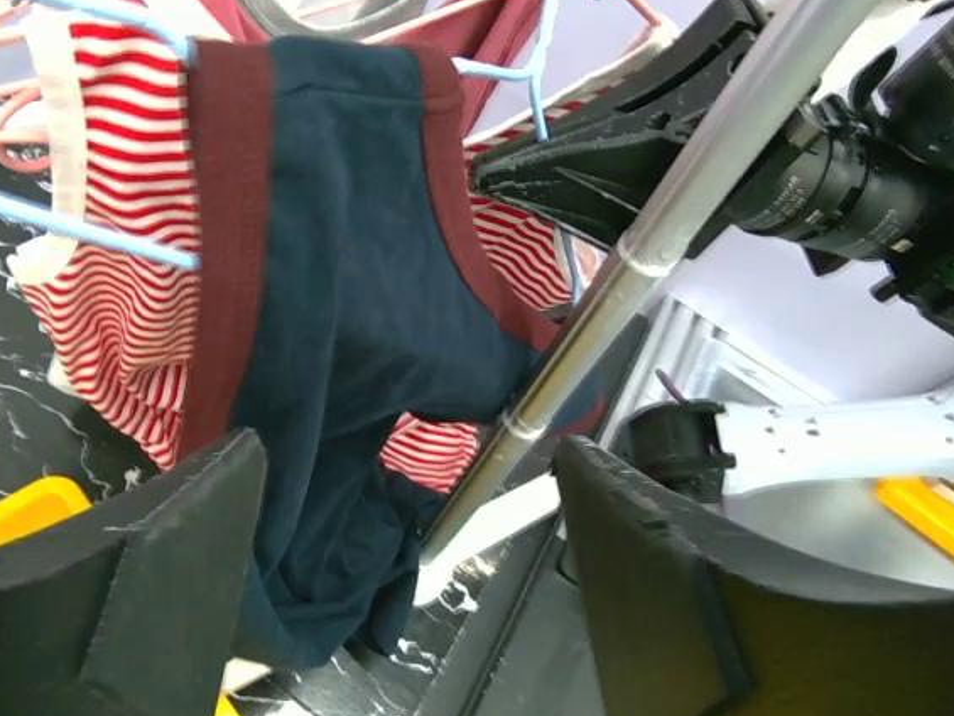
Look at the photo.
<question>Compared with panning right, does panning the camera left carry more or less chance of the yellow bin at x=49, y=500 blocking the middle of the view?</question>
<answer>more</answer>
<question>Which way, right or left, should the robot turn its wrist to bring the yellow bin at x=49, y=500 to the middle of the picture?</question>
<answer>left</answer>
